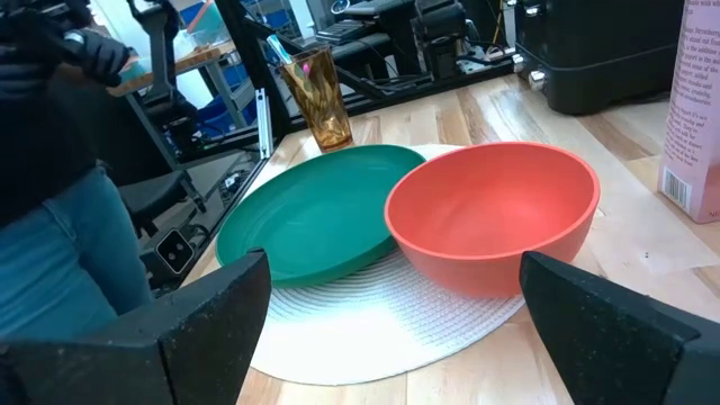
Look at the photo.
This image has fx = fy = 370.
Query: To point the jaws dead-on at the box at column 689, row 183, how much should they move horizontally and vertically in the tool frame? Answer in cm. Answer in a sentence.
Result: In the tool frame, pointing the fingers straight at the box at column 689, row 183 calls for a shift of 23.5 centimeters right and 2.5 centimeters down.
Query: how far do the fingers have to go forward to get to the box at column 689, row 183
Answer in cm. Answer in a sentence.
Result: The remaining forward travel before the fingers are even with the box at column 689, row 183 is 16.5 centimeters.
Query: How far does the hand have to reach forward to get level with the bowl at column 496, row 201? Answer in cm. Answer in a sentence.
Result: Ignoring sideways offset, the bowl at column 496, row 201 is ahead of the fingertips along the tool axis by 21.6 centimeters.
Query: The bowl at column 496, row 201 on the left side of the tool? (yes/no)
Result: No
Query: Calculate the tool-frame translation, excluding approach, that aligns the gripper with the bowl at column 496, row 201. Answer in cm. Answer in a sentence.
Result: Aligning the claw with the bowl at column 496, row 201 in gripper coordinates takes 11.1 centimeters right and 5.8 centimeters down.
